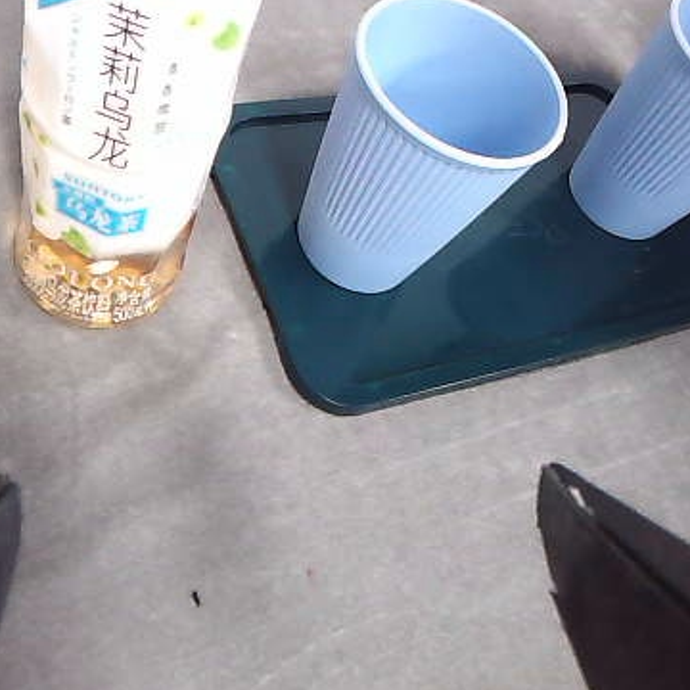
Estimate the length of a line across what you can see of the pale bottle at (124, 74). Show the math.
Actual size ≈ 6.3 cm
Edge pixels: (22, 71), (238, 79)
Size in pixels = √((238 - 22)² + (79 - 71)²) = 216 px
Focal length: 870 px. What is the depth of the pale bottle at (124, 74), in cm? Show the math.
Distance = focal length × actual size / size in pixels = 870 × 6.3 / 216 = 25.4 cm
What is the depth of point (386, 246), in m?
0.356
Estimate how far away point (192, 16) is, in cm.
22.0
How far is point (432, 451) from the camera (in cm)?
36.8
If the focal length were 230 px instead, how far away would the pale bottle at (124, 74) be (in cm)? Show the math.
Distance = focal length × actual size / size in pixels = 230 × 6.3 / 216 = 6.7 cm
